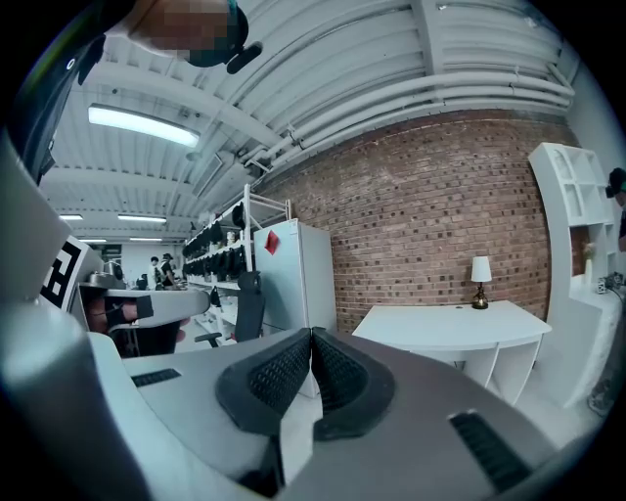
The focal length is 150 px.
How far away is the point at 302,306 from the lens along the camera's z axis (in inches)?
39.21

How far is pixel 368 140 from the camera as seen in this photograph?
130.0 centimetres

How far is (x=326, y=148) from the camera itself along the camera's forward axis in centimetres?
157.0

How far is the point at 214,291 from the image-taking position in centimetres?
165.2

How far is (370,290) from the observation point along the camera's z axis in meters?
1.327

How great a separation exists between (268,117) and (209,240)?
168.6cm

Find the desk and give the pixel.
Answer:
[456,326]

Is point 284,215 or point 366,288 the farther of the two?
point 284,215

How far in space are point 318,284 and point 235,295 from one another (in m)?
1.260

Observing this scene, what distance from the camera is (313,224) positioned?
166.8 centimetres

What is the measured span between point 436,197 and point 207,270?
2.705 m

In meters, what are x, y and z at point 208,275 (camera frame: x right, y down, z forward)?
(-1.481, 0.334, 1.815)

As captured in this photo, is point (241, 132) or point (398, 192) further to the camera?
point (241, 132)

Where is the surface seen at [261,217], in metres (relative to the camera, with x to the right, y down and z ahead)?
(-0.674, -0.441, 1.823)

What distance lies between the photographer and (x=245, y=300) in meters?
1.103

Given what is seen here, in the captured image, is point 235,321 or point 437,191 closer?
point 437,191

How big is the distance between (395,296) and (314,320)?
749mm

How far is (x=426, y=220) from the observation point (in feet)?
3.471
